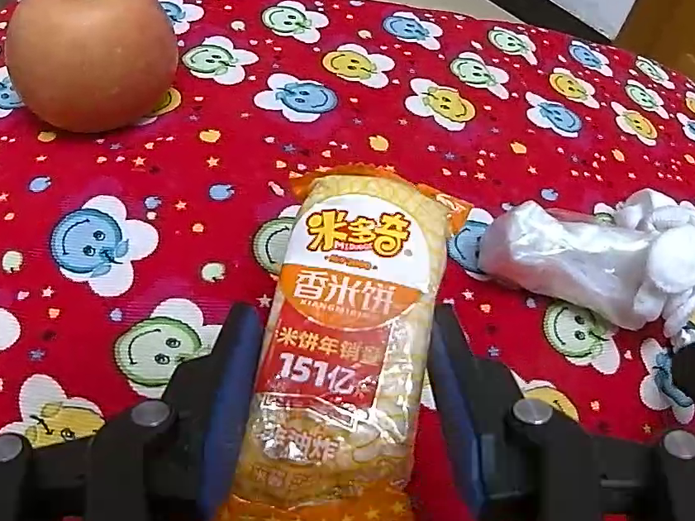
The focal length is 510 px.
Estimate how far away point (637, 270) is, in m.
0.16
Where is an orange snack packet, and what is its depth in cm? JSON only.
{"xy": [324, 466], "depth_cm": 9.1}
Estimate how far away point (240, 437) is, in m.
0.09
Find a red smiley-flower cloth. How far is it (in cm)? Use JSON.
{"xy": [26, 275], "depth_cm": 14.5}
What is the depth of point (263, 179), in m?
0.20
